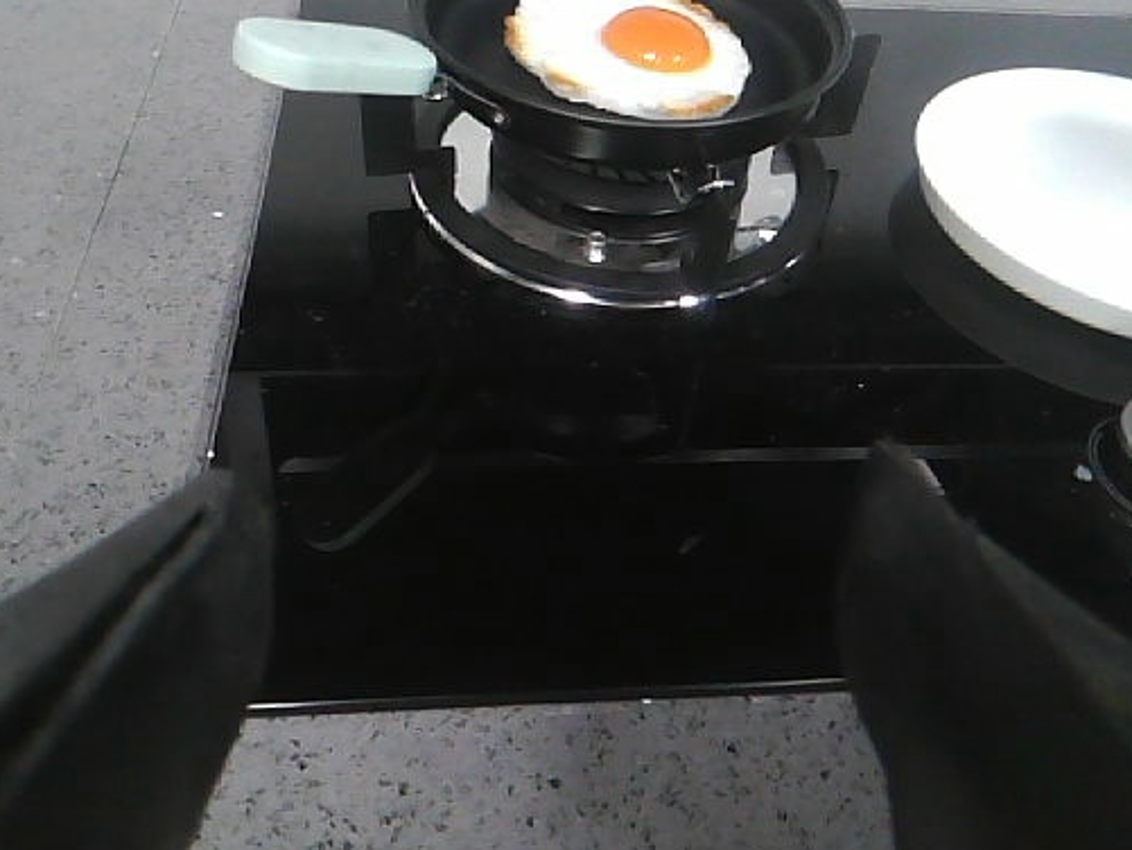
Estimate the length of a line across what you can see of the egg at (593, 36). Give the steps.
True span ≈ 9.7 cm
Edge pixels: (510, 13), (745, 79)
Apparent span = √((745 - 510)² + (79 - 13)²) = 244 px
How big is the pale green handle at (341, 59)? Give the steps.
True span ≈ 6.1 cm
Edge pixels: (232, 48), (435, 69)
Apparent span = √((435 - 232)² + (69 - 48)²) = 204 px
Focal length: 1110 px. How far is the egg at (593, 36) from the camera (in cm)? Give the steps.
Distance from the camera = focal length × true span / apparent span = 1110 × 9.7 / 244 = 44.1 cm
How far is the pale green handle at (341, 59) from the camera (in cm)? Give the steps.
Distance from the camera = focal length × true span / apparent span = 1110 × 6.1 / 204 = 33.2 cm
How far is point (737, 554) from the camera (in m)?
0.34
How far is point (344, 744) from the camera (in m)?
0.28
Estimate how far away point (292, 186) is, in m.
0.46
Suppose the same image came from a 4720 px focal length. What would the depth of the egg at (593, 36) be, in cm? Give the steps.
Distance from the camera = focal length × true span / apparent span = 4720 × 9.7 / 244 = 187.6 cm
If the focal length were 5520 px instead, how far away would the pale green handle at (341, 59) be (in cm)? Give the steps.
Distance from the camera = focal length × true span / apparent span = 5520 × 6.1 / 204 = 165.1 cm
